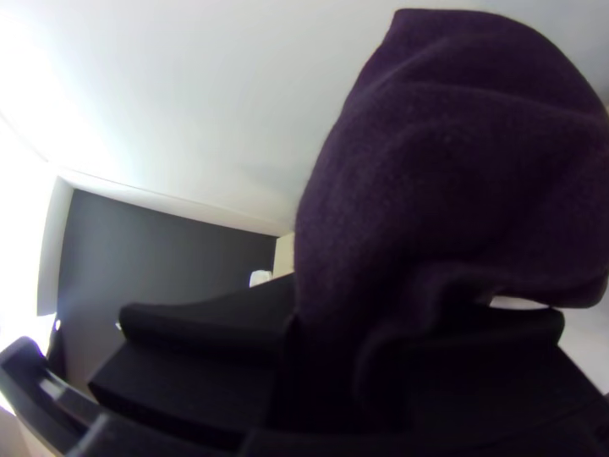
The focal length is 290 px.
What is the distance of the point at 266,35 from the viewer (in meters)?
0.307

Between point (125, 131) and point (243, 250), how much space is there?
1.309 metres

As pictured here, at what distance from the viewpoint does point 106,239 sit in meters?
1.575

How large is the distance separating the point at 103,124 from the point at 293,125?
55.3 centimetres

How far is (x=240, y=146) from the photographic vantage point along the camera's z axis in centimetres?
65.9

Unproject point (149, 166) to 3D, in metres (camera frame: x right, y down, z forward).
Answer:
(-0.553, -0.199, 0.904)

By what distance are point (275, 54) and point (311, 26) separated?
0.243ft

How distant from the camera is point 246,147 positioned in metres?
0.659

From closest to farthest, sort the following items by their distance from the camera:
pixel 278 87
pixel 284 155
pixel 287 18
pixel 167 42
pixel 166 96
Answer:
pixel 287 18 → pixel 167 42 → pixel 278 87 → pixel 166 96 → pixel 284 155

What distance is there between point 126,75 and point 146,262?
1.519 m

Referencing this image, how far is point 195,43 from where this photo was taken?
1.074 ft

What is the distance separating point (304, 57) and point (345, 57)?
0.186 ft

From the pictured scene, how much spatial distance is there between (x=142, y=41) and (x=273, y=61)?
0.213 m

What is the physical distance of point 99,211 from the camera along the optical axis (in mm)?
1562

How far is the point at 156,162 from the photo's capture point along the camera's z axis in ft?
2.790

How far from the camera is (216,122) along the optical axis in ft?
1.822

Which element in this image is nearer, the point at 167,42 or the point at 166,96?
the point at 167,42

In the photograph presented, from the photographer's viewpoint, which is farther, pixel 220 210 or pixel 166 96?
pixel 220 210

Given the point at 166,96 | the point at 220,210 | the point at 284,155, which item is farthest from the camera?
the point at 220,210

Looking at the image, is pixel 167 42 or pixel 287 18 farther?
pixel 167 42

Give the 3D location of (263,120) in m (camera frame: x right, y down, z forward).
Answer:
(-0.082, -0.203, 0.527)

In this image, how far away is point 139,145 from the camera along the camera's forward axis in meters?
0.733

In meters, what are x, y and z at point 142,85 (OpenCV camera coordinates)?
(-0.314, -0.250, 0.434)
